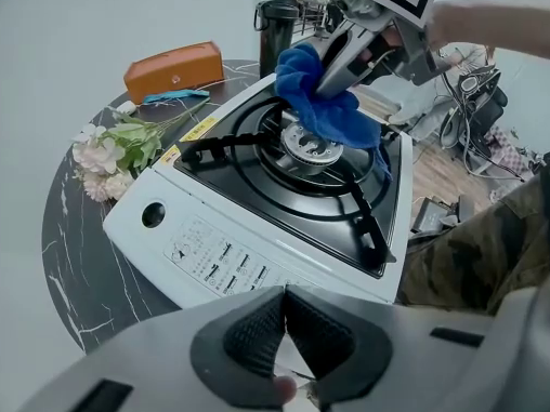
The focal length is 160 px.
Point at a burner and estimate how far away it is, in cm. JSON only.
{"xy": [311, 155], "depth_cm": 16.6}
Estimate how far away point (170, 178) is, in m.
0.132
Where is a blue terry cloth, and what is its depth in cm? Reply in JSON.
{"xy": [335, 120], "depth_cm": 17.3}
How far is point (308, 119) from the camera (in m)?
0.171
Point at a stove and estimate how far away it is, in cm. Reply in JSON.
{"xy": [252, 202], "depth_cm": 13.1}
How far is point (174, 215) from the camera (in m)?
0.118
